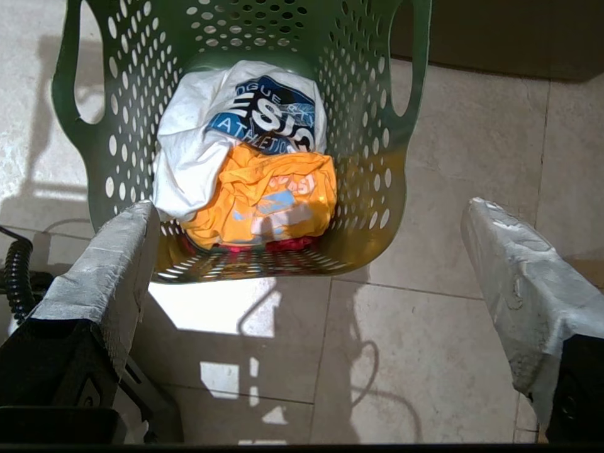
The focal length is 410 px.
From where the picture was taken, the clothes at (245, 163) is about fifty centimetres away.
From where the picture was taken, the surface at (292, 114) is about fifty-two centimetres away.
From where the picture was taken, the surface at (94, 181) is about thirty-four centimetres away.
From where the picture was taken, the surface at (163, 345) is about sixty-two centimetres away.
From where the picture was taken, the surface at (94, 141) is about thirty-four centimetres away.
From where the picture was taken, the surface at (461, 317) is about sixty-eight centimetres away.
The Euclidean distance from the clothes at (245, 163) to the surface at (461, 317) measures forty-four centimetres.
